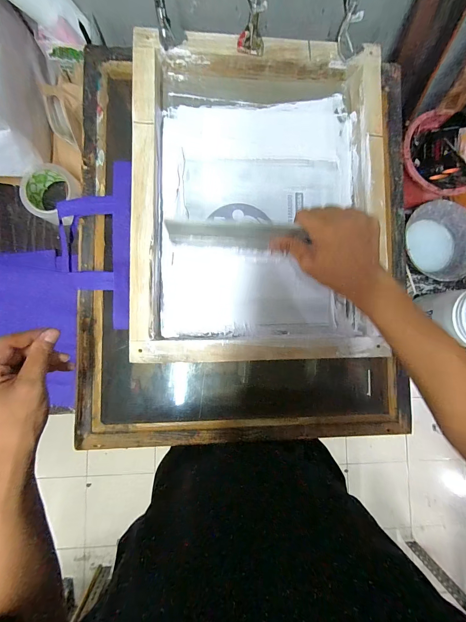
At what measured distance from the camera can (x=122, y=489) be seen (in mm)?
1344

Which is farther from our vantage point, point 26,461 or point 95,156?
point 95,156

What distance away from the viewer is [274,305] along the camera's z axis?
0.422m

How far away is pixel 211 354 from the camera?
0.380 meters

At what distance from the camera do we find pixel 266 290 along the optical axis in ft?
1.369

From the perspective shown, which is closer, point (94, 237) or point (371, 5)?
point (94, 237)

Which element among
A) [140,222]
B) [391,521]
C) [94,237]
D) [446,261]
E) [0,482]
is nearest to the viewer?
[0,482]

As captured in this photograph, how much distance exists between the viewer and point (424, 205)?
0.540 m

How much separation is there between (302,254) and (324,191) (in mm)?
169

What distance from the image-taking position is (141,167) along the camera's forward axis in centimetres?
37.5

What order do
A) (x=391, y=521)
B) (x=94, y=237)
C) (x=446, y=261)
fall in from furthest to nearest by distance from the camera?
(x=391, y=521), (x=446, y=261), (x=94, y=237)

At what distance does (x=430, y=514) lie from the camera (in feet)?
4.498

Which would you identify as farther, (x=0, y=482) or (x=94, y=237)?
(x=94, y=237)

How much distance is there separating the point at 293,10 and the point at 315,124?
0.210 metres

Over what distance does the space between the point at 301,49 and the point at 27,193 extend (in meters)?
0.517

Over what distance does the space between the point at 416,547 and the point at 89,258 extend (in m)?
1.780

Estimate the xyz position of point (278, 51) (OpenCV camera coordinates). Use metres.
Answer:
(0.066, -0.373, 0.392)

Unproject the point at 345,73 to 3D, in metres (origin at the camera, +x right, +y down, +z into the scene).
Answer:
(0.172, -0.364, 0.415)

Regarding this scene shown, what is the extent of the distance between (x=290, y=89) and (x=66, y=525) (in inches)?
67.30

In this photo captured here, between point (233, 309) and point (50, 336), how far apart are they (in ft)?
0.758

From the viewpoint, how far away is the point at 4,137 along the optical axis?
1.490 feet

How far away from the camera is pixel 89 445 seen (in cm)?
40.0

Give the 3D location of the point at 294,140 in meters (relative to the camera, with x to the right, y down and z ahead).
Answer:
(0.098, -0.269, 0.431)
